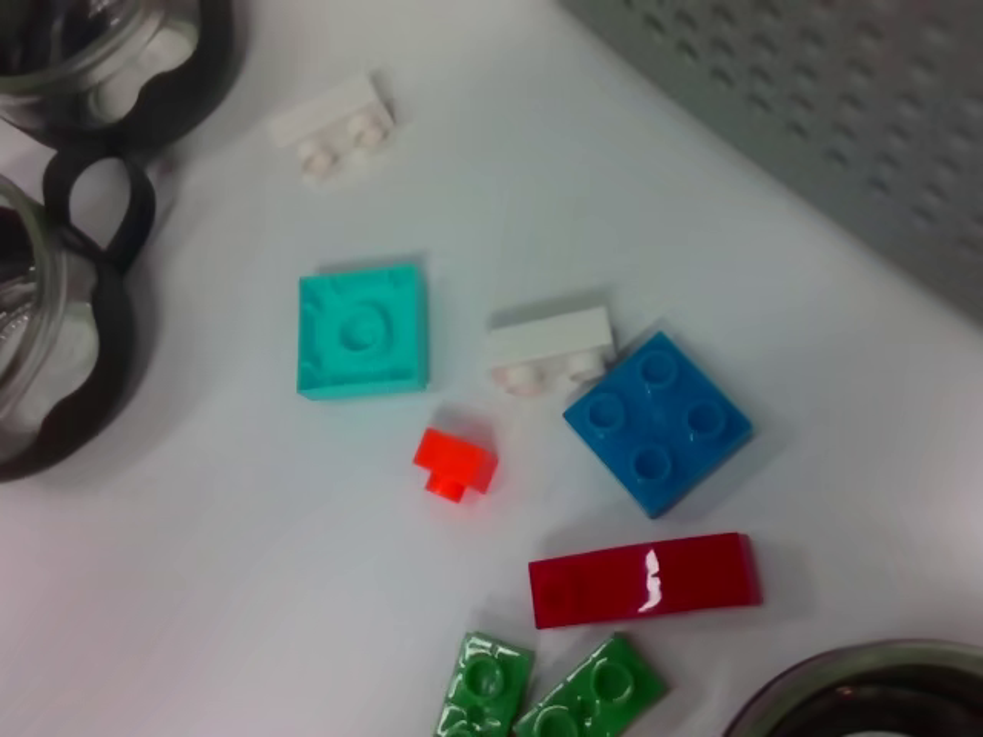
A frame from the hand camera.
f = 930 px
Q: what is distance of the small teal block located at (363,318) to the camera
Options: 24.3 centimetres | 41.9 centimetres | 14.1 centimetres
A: 24.3 centimetres
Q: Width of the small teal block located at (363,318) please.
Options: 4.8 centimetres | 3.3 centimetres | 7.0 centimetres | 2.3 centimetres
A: 3.3 centimetres
